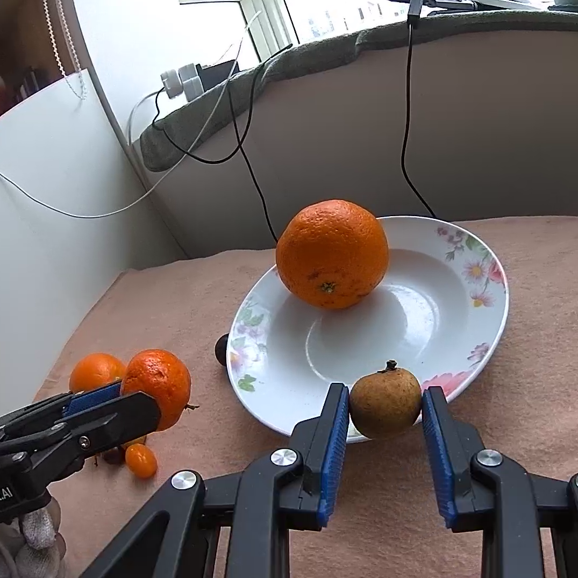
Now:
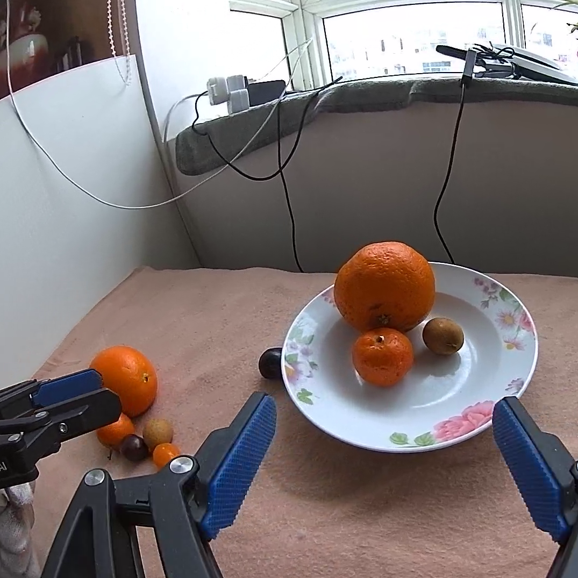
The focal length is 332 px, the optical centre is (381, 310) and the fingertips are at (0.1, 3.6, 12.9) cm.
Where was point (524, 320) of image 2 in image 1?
[493, 270]
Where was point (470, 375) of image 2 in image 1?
[431, 342]
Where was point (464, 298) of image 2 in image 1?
[427, 251]
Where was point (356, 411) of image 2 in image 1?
[304, 395]
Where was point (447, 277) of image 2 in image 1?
[407, 231]
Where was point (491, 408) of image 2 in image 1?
[443, 383]
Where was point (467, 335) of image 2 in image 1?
[430, 295]
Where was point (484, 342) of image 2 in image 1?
[449, 300]
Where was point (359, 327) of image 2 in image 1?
[308, 300]
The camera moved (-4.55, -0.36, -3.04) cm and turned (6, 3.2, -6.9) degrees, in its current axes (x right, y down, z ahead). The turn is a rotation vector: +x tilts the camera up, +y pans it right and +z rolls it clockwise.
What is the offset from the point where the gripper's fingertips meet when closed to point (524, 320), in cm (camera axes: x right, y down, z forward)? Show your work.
Same point in image 1: (493, 270)
Lens distortion: too large to triangulate
Estimated depth ≈ 22.2 cm
Right of the camera ≈ 10.2 cm
Down from the camera ≈ 0.7 cm
From the fingertips = (right, down, depth) - fingertips = (10.2, 0.7, 22.2) - (0.1, 3.6, 12.9) = (10.1, -2.9, 9.3) cm
Between the fingers? no
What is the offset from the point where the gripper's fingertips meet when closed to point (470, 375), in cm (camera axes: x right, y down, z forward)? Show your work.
Same point in image 1: (431, 342)
Lens distortion: small
With the camera's turn undone = (431, 342) rotated by (-6, -3.2, 6.9) degrees = (407, 382)
Shift in x = 407 - 470 = -63 px
Pixels from centre = 407 - 381 = 26 px
Depth = (focal length · move right - pixels from centre · move ahead) / shift = (332 · (-4.55) - 26 · (-3.04)) / (-63) = (-1510.6 - (-79.04)) / (-63) = -1431.56 / (-63) = 22.7 cm
Right of the camera ≈ 6.3 cm
Down from the camera ≈ 4.6 cm
From the fingertips = (right, down, depth) - fingertips = (6.3, 4.6, 22.7) - (0.1, 3.6, 12.9) = (6.2, 1.0, 9.8) cm
Between the fingers? no
